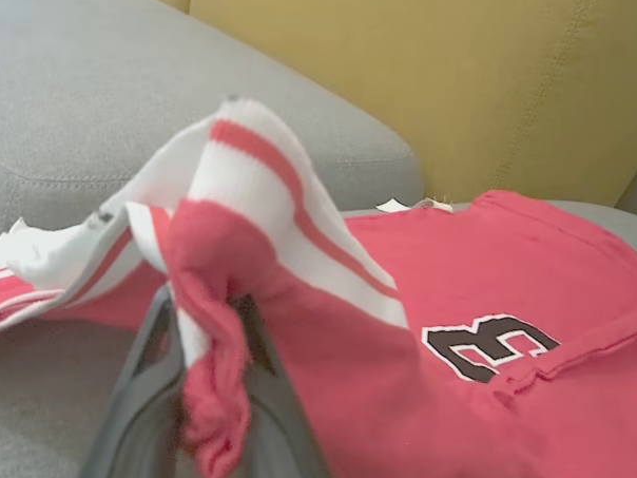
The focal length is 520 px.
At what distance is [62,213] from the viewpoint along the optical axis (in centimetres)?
42.1

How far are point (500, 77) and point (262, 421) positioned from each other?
686mm

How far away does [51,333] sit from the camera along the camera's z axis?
8.20 inches

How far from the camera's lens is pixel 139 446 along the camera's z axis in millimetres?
63

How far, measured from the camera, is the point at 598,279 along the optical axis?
1.199 ft

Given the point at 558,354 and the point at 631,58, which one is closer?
the point at 558,354

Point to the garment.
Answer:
(474, 403)

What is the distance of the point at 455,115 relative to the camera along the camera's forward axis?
73.2cm

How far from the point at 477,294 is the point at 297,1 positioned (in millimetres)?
848

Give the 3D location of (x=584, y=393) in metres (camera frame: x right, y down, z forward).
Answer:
(0.118, 0.070, 0.258)

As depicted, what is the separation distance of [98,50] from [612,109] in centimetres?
65.6

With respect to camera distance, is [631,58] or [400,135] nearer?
[631,58]

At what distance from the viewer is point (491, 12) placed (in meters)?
0.683

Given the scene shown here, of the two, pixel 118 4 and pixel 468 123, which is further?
pixel 118 4

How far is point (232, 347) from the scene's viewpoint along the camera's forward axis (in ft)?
0.262

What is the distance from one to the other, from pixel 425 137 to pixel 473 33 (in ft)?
0.459

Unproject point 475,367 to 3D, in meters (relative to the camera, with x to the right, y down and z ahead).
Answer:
(0.070, 0.059, 0.254)

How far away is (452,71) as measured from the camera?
2.393 feet
